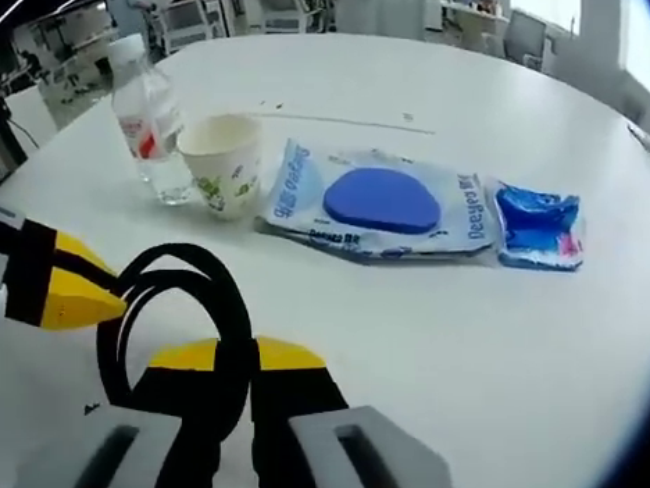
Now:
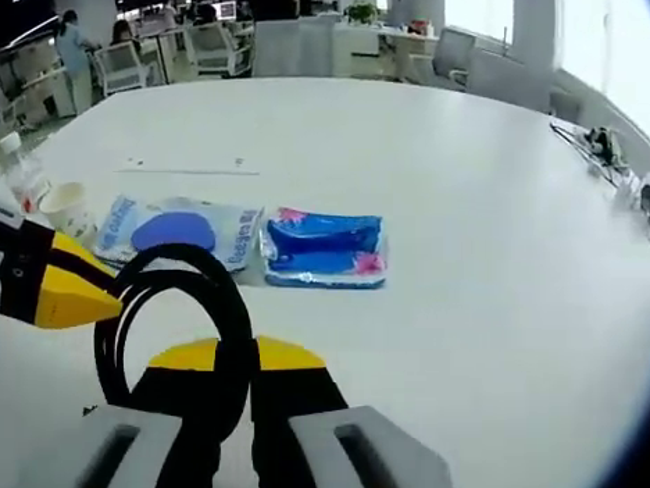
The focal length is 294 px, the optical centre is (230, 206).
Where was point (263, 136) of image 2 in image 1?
[415, 93]
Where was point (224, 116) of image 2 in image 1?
[355, 66]
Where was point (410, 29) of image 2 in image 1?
[479, 7]
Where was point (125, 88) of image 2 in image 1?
[188, 47]
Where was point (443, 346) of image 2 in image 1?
out of view
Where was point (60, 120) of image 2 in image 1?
[115, 81]
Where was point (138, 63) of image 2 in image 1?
[204, 20]
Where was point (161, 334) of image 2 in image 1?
[413, 341]
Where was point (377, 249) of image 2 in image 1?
[570, 230]
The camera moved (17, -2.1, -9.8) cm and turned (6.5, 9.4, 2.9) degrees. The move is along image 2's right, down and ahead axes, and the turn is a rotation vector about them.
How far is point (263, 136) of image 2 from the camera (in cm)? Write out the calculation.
Same point in image 1: (415, 93)
Lens distortion: too large to triangulate
Depth ≈ 56.4 cm
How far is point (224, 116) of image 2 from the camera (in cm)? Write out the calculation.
Same point in image 1: (355, 66)
Lens distortion: too large to triangulate
Depth ≈ 68.5 cm
